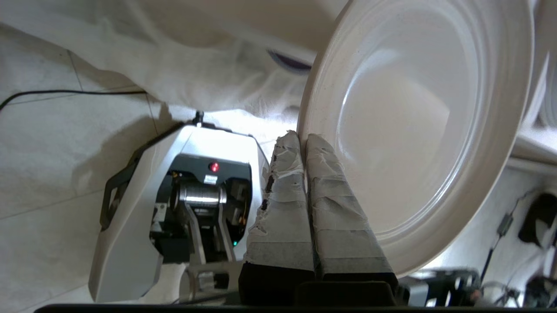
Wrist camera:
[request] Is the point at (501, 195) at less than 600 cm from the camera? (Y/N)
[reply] Y
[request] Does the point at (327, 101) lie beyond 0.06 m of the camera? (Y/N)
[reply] Y
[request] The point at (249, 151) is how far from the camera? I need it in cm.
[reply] 95.8 cm
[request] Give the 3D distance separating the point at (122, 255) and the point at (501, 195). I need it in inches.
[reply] 118.0 in
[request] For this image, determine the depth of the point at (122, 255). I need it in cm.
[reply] 82.5 cm
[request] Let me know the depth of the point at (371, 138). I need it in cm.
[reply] 18.4 cm
